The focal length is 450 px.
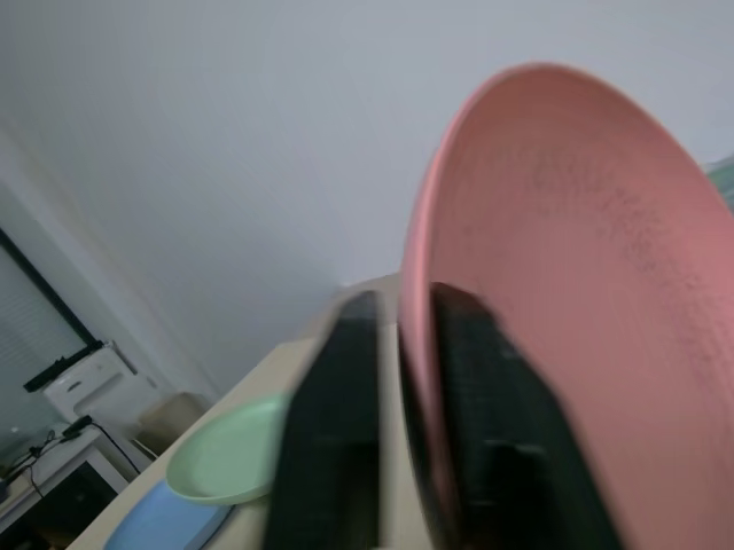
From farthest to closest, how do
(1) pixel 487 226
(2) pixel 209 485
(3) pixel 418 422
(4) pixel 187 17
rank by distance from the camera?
(4) pixel 187 17, (2) pixel 209 485, (1) pixel 487 226, (3) pixel 418 422

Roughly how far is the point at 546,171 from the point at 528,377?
0.361 ft

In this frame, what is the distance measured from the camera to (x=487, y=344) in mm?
70

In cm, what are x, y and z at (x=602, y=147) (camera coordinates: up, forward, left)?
(4.9, 17.0, -9.1)

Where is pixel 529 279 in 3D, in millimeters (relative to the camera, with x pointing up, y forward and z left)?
(-1, 145, -54)

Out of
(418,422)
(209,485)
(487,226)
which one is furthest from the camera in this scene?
(209,485)

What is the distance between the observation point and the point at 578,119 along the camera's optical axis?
160mm

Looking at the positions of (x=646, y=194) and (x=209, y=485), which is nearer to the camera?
(x=646, y=194)

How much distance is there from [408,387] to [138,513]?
614 millimetres

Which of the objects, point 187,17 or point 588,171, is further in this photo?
point 187,17

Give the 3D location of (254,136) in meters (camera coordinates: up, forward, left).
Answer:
(0.268, 0.870, 0.208)

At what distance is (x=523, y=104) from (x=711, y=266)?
111 millimetres

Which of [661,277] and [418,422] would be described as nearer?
[418,422]

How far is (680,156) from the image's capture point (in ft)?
0.588

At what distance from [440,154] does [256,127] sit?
83.2 centimetres

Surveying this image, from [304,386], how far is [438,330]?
2.5 centimetres

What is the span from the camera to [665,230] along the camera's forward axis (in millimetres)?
183

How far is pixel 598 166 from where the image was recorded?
0.170m

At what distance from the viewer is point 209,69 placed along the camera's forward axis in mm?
840

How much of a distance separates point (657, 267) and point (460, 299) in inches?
5.72

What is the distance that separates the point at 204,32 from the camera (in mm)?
808

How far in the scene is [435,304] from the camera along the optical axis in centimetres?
8.1

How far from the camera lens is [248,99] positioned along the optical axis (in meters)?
0.833
